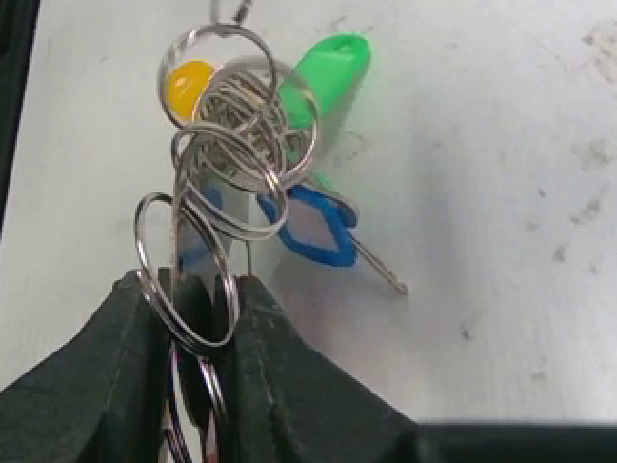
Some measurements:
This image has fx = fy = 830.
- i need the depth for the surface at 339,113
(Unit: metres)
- approximately 0.275 m
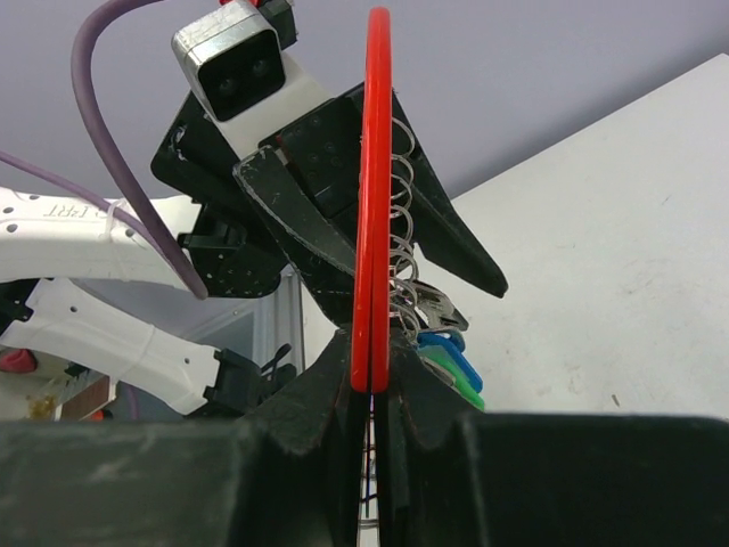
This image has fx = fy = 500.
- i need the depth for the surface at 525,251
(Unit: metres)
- approximately 0.626 m
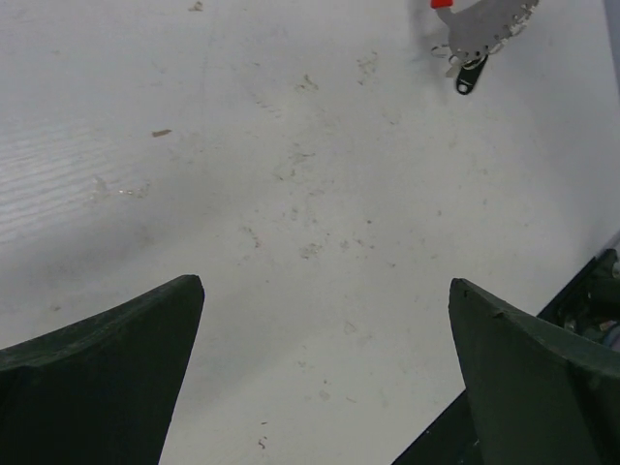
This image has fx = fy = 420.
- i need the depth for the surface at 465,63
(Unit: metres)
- approximately 0.370 m
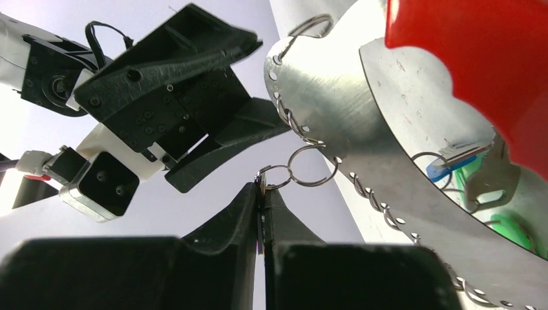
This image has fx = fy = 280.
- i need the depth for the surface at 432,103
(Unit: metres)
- approximately 0.165 m
